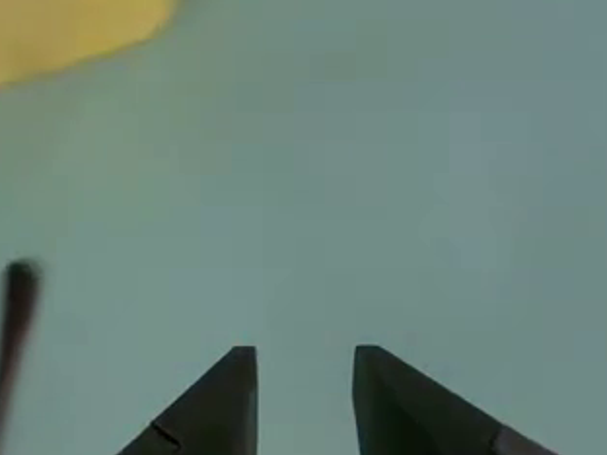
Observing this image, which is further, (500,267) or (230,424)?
(500,267)

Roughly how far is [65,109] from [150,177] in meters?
0.048

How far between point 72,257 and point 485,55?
0.531ft

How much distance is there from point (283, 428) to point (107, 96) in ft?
0.457

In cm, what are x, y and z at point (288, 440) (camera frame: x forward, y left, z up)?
(21.0, 0.5, -7.2)

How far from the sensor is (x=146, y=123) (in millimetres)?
236

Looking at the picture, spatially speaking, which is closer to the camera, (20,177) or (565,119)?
(565,119)

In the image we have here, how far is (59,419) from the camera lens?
0.233 meters

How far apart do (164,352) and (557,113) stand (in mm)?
151

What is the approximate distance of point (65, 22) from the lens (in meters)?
0.208

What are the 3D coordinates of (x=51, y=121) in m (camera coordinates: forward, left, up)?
(0.247, 0.099, 0.042)

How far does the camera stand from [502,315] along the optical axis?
19.7 centimetres

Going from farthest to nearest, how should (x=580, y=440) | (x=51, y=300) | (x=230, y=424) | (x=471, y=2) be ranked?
1. (x=51, y=300)
2. (x=471, y=2)
3. (x=580, y=440)
4. (x=230, y=424)

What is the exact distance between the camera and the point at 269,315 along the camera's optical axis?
0.216m

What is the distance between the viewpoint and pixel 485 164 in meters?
0.203

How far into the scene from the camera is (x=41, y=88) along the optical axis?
9.80 inches

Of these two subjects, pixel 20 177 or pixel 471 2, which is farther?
pixel 20 177

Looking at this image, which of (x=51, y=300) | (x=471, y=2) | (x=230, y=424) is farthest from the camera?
(x=51, y=300)

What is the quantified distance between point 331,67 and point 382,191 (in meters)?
0.046

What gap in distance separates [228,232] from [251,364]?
5.14 inches

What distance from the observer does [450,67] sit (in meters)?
0.209

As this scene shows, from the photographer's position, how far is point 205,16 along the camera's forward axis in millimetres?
234

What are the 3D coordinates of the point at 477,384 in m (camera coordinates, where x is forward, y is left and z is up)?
(0.196, -0.053, -0.048)
